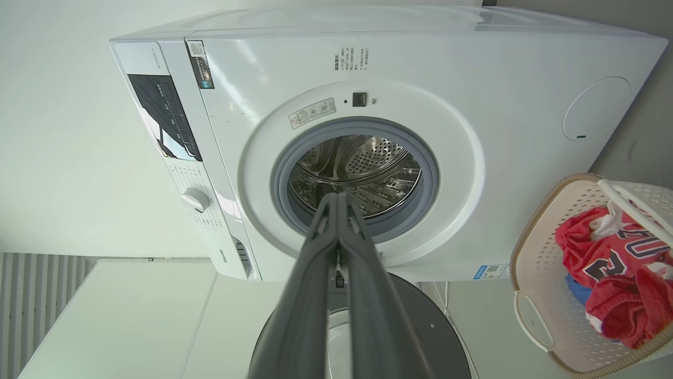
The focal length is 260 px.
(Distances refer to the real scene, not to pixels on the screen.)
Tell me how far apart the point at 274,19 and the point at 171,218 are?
124.8cm

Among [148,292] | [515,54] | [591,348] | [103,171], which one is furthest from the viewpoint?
[148,292]

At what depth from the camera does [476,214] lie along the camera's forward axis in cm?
54.9

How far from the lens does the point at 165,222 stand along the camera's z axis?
4.528ft

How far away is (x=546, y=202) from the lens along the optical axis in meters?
0.449

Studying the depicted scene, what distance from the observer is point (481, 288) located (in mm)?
931

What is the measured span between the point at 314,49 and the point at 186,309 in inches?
56.41

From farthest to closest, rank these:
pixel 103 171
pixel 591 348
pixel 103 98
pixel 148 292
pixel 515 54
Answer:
pixel 148 292 → pixel 103 171 → pixel 103 98 → pixel 591 348 → pixel 515 54

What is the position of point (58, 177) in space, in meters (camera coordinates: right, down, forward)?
(-1.283, -0.051, 1.183)

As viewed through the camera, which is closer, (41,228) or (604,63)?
(604,63)

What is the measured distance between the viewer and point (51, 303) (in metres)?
1.470

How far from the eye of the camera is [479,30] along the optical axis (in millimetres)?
339

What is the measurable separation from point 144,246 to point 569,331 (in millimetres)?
1850

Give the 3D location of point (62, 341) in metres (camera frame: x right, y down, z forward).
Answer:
(-1.302, 0.741, 1.194)

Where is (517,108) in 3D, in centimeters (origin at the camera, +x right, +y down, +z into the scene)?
(29.0, -12.4, 40.3)

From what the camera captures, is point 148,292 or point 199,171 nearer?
point 199,171

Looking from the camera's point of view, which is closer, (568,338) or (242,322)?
(568,338)

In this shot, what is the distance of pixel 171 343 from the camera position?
3.839 ft

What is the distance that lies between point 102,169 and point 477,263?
1519mm

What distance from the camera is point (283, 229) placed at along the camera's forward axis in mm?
609

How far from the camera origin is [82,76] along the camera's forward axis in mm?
912

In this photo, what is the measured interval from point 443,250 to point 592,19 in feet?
1.839

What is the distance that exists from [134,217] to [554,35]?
5.630 ft
